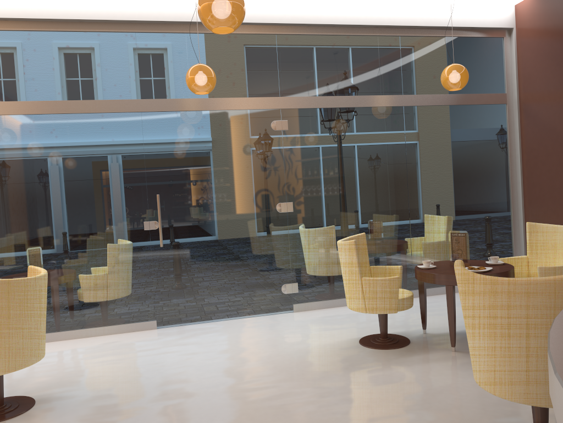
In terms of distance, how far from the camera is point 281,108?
5931 millimetres

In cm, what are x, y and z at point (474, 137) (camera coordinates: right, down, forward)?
(259, -100, 656)

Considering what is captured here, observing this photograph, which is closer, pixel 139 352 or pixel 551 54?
pixel 139 352

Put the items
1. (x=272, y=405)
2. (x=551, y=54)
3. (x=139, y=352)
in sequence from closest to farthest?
(x=272, y=405) < (x=139, y=352) < (x=551, y=54)

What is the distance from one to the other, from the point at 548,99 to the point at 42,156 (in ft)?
19.9

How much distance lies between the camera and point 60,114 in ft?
17.6

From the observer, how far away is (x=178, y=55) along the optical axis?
565cm

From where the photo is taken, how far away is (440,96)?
6.42 metres

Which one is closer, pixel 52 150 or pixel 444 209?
pixel 52 150

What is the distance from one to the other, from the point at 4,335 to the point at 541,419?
3380 mm

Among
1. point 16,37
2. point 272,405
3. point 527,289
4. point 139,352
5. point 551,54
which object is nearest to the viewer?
point 527,289

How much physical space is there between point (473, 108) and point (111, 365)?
541 centimetres

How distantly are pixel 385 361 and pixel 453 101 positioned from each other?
3.87 metres

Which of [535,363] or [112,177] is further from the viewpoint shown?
[112,177]

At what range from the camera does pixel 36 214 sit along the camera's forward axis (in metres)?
5.33

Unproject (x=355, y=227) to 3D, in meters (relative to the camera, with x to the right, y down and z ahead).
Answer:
(0.94, 0.21, 6.19)

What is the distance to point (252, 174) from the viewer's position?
5875 mm

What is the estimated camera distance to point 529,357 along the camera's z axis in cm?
236

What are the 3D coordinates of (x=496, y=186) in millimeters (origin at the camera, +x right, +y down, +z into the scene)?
(2931, -334, 6657)

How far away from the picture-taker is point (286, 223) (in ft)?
19.6

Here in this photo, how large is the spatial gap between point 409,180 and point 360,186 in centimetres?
69

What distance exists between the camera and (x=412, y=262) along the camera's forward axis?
6387mm

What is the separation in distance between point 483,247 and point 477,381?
4.31 metres
